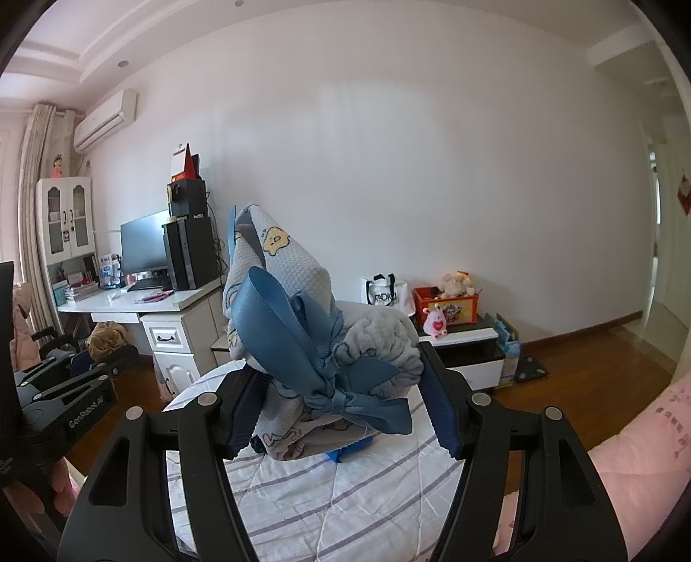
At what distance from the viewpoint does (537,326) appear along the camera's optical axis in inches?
59.28

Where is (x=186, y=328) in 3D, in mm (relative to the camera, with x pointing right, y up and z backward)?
(-713, -228, -1046)

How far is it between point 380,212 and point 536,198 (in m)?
1.058

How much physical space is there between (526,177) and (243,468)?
6.191ft

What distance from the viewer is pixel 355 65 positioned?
1.228 meters

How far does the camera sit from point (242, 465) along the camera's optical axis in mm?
284

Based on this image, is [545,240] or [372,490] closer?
[372,490]

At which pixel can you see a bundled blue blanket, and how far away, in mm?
(302, 311), 91 mm

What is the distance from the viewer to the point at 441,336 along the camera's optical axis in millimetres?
1204

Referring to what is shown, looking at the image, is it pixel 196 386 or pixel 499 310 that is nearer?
pixel 196 386

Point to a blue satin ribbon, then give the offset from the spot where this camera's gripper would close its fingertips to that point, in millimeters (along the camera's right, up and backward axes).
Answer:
(302, 341), offset (-14, 16, 46)

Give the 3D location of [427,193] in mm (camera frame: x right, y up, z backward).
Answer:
(468, 471, -1373)

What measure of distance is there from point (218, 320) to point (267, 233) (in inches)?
55.88

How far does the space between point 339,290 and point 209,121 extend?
1.376 m

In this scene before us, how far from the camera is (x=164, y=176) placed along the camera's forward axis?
1.419m

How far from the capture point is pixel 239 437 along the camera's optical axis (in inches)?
2.68

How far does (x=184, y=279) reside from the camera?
1.212 meters

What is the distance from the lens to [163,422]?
0.201ft

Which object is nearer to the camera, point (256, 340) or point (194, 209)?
point (256, 340)
